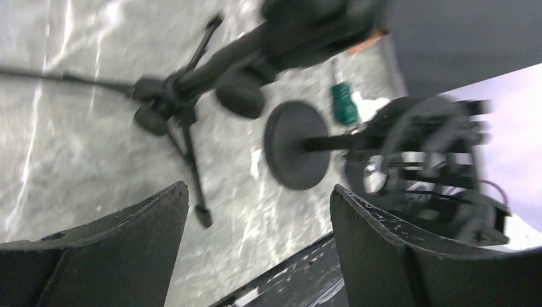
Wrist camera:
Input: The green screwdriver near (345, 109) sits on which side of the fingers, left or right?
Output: Horizontally, the green screwdriver near (345, 109) is offset from the gripper to the right.
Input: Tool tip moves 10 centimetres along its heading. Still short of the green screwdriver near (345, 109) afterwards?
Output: Yes.
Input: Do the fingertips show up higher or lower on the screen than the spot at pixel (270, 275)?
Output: In the camera image, the fingertips appear higher than the spot at pixel (270, 275).
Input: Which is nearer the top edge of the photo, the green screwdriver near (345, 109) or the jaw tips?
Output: The green screwdriver near (345, 109) is nearer the top of the photo than the jaw tips.
